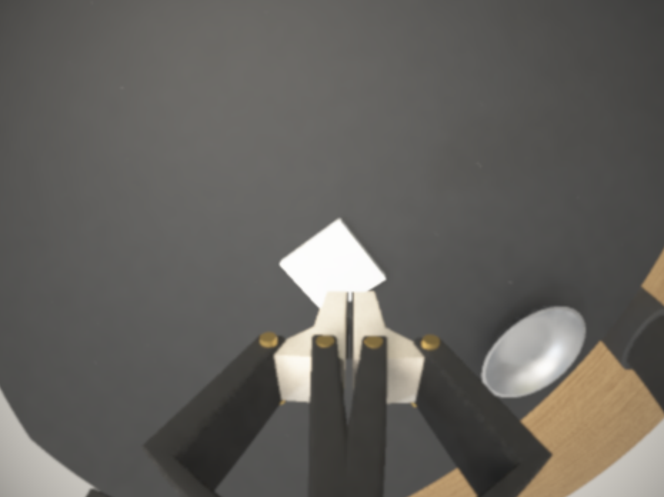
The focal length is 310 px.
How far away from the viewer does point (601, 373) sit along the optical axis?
4.519 ft

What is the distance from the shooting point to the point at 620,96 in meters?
0.148

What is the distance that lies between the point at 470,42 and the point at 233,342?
300 mm

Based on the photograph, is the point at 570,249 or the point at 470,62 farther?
the point at 570,249

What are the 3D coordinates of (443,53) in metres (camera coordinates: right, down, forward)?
(0.069, -0.122, 0.160)

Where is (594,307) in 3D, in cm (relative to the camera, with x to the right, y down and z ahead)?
(25.4, 6.0, 22.3)

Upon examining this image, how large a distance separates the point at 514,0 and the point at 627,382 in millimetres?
2705

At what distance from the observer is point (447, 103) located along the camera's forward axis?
173mm

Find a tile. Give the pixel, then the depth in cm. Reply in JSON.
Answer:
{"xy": [333, 264], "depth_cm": 21.7}

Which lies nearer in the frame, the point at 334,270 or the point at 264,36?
the point at 264,36

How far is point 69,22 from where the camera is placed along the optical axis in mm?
154

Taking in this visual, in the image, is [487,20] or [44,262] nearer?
[487,20]

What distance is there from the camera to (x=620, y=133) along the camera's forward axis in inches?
6.30

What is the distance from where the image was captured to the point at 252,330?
0.256 meters

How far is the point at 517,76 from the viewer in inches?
6.26

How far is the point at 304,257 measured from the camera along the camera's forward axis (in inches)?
8.53

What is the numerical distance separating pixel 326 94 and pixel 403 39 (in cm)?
6.1

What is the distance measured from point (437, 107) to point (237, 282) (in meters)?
0.192

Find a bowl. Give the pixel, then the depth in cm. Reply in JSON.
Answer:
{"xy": [533, 350], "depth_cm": 24.1}
